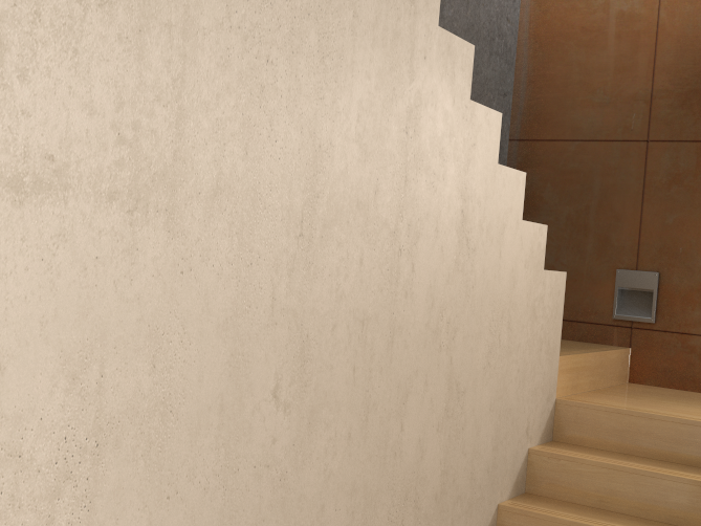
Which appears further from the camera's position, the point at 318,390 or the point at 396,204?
the point at 396,204

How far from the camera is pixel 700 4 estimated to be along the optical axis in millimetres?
4598

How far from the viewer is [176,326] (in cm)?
204

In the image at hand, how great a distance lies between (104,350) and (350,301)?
2.80 feet

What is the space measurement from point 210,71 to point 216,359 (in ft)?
2.12

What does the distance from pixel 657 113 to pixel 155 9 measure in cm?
342

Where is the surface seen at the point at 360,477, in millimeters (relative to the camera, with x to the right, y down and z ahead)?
(31, 620, 2691)

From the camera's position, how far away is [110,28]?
6.03 feet

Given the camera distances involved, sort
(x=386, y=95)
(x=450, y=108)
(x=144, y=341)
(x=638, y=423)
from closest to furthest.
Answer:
(x=144, y=341) → (x=386, y=95) → (x=450, y=108) → (x=638, y=423)

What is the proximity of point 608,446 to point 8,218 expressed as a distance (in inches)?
110

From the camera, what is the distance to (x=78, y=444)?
185cm

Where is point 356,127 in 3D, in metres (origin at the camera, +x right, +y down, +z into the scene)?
(0.02, -0.37, 2.54)

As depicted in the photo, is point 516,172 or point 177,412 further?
point 516,172

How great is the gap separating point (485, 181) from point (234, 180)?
129 centimetres

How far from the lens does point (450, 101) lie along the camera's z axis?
2959 mm

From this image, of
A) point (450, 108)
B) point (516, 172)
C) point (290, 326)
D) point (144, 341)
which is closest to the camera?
point (144, 341)

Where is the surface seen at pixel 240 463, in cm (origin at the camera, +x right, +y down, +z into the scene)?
(-26, 48, 225)

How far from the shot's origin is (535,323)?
3664 millimetres

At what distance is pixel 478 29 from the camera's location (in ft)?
15.7

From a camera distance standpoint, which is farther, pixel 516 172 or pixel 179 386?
pixel 516 172

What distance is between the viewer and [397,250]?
2.77 m

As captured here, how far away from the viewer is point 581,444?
3.83 meters

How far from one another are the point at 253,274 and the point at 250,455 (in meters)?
0.44
